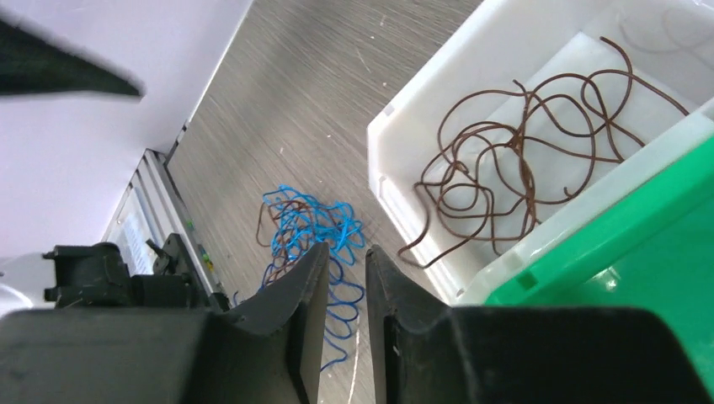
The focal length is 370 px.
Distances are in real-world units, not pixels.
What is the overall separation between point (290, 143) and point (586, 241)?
1.005ft

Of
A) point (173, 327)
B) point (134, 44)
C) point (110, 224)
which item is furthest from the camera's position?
point (110, 224)

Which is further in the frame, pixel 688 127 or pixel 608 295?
pixel 608 295

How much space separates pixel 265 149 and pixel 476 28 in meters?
0.281

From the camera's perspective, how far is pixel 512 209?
0.231 m

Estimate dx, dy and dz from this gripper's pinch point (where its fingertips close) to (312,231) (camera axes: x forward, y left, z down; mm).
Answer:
(189, 34, 5)

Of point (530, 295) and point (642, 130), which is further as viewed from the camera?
point (642, 130)

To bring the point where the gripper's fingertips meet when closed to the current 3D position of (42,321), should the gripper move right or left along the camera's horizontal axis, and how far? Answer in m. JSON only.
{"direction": "left", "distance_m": 0.026}

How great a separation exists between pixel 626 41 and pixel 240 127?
1.291 ft

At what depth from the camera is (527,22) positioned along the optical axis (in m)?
0.202

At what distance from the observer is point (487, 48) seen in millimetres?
204

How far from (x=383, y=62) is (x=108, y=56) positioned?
43.2 cm

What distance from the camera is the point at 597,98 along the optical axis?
0.673 feet

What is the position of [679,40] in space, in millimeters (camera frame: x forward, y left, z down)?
(159, -144, -73)

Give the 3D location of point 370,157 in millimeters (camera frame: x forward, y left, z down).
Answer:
(243, -12, -32)

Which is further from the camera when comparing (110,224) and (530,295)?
(110,224)

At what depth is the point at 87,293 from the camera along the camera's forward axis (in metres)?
0.338

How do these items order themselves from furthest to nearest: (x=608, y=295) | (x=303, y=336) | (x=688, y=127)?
1. (x=608, y=295)
2. (x=688, y=127)
3. (x=303, y=336)

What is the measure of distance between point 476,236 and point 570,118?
9.3 centimetres

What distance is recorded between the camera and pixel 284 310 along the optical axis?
0.259ft

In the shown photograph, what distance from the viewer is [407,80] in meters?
0.310

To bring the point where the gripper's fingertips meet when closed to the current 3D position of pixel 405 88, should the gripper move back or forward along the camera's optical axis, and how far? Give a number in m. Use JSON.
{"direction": "forward", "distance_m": 0.064}

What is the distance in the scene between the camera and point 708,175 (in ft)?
0.413

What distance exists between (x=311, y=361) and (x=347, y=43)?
1.127 ft

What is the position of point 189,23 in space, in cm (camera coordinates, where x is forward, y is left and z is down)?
(55.0, 24.9, -28.0)

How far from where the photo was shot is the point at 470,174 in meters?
0.255

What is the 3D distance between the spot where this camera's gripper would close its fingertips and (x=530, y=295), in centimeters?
8.1
